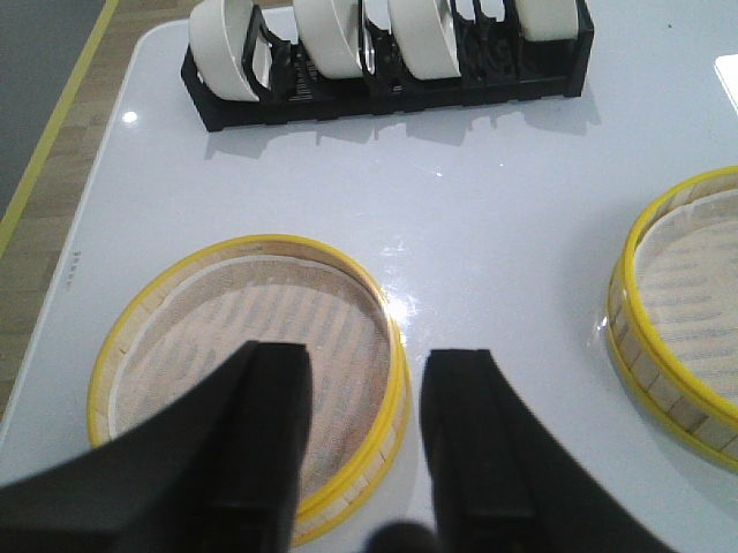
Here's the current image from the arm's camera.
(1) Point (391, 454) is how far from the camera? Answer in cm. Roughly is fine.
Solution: 39 cm
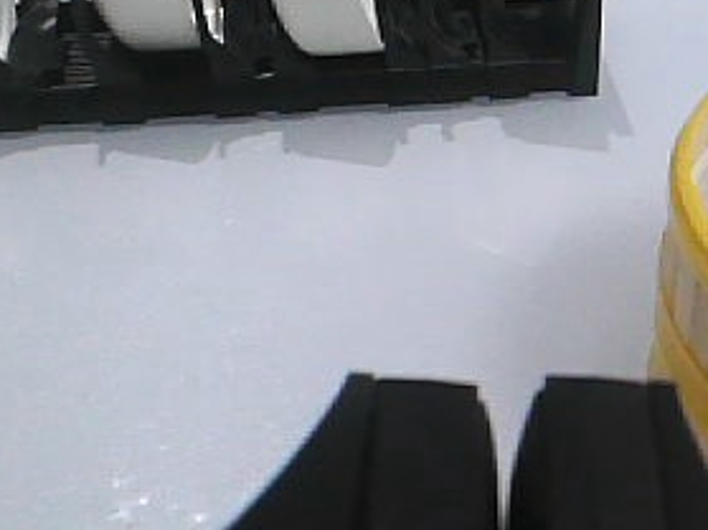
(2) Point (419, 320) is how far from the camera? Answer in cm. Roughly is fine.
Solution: 56 cm
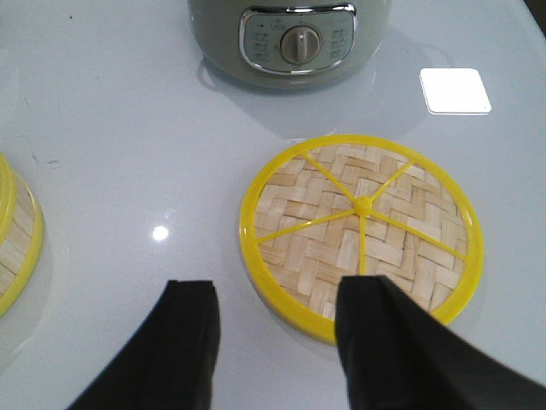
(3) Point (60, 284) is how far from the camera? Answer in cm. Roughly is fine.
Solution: 38 cm
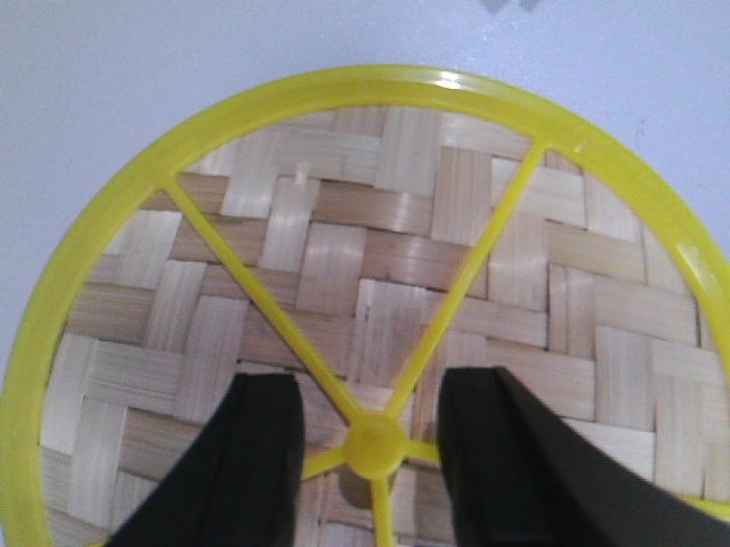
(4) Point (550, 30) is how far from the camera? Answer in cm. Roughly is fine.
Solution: 33 cm
